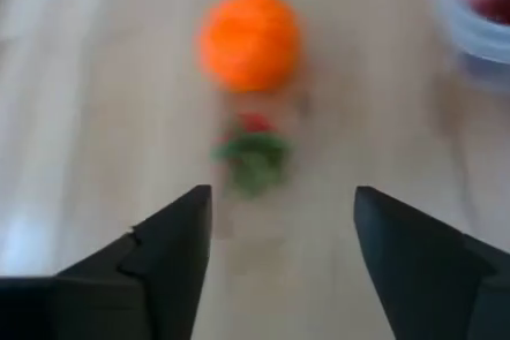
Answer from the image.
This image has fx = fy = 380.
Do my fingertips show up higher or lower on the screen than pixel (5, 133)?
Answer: Lower
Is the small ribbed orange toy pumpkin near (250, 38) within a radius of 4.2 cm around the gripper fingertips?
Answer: No
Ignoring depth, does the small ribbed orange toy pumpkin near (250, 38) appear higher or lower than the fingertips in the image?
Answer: Higher
